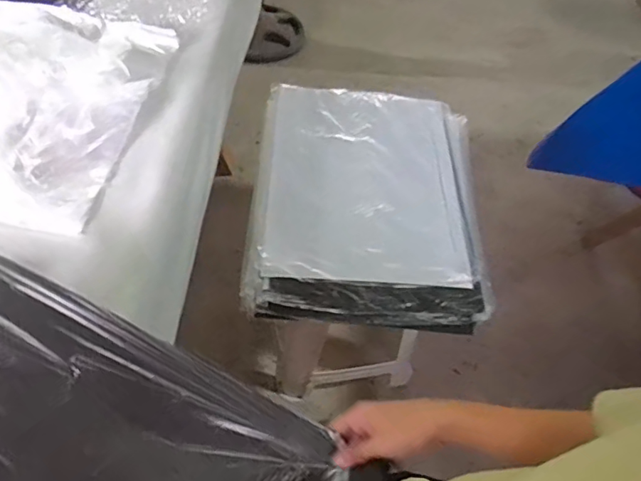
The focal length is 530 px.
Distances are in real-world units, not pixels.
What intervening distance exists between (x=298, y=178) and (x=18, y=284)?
23.83 inches

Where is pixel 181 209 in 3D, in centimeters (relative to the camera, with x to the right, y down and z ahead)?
(-20.6, -4.6, 78.1)

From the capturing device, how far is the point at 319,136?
1112 millimetres

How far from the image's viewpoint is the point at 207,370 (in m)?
0.53

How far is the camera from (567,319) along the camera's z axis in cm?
166.3

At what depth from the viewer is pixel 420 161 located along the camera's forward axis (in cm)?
106.9

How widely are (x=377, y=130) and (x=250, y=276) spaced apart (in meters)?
0.44

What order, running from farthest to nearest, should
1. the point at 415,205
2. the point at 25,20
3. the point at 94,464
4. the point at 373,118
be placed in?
the point at 373,118, the point at 415,205, the point at 25,20, the point at 94,464

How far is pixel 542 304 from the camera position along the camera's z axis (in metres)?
1.69

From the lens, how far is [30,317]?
51.0 centimetres

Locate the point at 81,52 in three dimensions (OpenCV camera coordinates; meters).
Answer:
(-0.350, -0.275, 0.768)

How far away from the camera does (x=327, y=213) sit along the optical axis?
1.02 metres

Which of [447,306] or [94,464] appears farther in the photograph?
[447,306]

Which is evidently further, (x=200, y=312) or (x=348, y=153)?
(x=200, y=312)

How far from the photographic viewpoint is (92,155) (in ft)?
2.41

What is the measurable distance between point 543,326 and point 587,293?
0.17 m

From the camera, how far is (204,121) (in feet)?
2.95

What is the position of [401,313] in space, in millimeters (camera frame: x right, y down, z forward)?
(137, 123, 900)

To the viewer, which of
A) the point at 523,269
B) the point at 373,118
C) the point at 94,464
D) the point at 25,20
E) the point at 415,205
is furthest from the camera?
the point at 523,269

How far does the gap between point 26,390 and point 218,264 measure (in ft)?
3.06

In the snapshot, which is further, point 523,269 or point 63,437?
point 523,269

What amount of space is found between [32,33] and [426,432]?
0.82 m

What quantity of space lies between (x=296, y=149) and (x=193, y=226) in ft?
1.12
